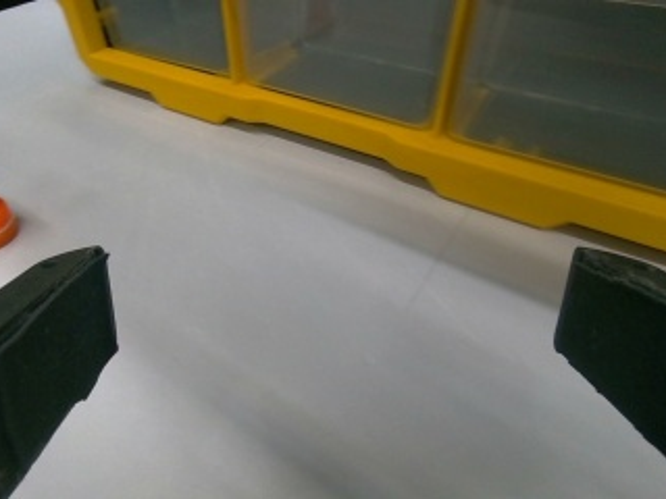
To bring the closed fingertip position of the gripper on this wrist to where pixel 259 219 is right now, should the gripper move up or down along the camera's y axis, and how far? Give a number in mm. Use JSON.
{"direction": "up", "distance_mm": 21}

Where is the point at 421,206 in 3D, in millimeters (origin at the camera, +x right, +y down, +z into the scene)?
(42, -20, 221)

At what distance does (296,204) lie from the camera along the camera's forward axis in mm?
220

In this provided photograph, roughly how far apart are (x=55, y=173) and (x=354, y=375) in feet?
0.646

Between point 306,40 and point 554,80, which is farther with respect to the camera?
point 306,40

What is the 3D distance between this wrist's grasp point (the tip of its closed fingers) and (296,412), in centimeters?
5.7

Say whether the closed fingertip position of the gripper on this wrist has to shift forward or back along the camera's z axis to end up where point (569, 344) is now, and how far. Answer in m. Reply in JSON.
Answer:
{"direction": "back", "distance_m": 0.029}

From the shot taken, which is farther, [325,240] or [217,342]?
[325,240]

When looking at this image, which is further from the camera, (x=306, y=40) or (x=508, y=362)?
(x=306, y=40)

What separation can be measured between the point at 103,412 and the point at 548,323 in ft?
0.520

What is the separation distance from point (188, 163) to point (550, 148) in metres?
0.178

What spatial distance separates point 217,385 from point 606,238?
6.85 inches

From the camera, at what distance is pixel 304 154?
0.828 feet

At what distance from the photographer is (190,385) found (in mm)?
149

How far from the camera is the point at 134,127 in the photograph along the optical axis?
27.2 centimetres

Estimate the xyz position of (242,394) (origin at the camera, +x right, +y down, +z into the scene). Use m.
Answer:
(-0.030, 0.048, 0.148)

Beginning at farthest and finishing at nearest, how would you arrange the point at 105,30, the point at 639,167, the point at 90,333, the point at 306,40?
the point at 105,30 → the point at 306,40 → the point at 639,167 → the point at 90,333

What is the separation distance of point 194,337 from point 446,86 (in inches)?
5.80

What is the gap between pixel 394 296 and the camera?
18.1cm

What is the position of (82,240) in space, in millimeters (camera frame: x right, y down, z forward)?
(-115, -4, 198)

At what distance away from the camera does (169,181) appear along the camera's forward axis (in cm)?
23.2

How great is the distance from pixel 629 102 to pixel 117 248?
212 millimetres

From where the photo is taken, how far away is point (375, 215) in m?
0.216

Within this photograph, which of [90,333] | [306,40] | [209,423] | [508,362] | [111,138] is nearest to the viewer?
[90,333]

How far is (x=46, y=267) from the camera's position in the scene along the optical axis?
75 mm

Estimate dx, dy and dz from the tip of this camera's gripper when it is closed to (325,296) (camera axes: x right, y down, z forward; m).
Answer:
(-0.003, 0.012, 0.067)

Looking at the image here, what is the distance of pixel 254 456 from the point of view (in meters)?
0.133
